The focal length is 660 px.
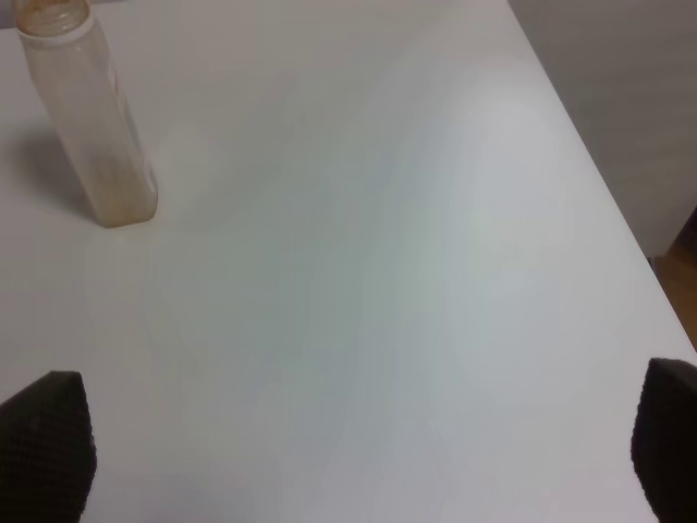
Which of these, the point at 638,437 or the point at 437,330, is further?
the point at 437,330

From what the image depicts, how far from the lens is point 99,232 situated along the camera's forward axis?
460mm

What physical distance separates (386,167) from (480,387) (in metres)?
0.194

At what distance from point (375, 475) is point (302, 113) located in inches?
12.08

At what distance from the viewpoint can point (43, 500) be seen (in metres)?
0.100

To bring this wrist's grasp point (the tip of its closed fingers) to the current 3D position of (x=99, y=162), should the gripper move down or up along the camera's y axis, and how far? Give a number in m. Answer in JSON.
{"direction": "up", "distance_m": 0.093}

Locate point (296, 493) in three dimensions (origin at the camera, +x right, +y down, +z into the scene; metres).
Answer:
(-0.028, 0.121, 0.349)

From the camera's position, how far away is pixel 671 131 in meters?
1.077

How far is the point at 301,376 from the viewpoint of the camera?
392 millimetres

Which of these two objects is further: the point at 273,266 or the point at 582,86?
the point at 582,86

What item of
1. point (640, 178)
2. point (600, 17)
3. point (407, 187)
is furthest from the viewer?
point (640, 178)

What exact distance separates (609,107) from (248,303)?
0.788m

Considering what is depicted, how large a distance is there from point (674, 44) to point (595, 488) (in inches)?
30.73

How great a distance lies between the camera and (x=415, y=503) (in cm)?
34.7

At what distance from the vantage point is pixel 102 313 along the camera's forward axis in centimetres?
41.9

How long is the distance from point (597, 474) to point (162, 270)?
0.953 feet

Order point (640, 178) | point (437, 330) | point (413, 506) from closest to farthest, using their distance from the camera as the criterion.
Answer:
point (413, 506) → point (437, 330) → point (640, 178)

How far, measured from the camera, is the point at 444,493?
0.350 m

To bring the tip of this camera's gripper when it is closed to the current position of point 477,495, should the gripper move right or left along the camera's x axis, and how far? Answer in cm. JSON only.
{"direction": "right", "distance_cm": 6.4}

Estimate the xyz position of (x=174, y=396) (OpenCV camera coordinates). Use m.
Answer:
(-0.101, 0.077, 0.383)

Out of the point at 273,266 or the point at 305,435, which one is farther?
the point at 273,266

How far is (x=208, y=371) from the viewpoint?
0.394 metres

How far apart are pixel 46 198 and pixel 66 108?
0.116 m

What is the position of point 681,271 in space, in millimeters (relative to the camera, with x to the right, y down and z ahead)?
(725, 21, 1472)

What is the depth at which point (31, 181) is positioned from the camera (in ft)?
1.603

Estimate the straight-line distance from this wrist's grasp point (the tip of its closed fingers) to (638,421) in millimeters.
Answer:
50

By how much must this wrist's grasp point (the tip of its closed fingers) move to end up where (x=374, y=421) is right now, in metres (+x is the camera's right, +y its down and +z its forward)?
(0.011, 0.060, 0.255)
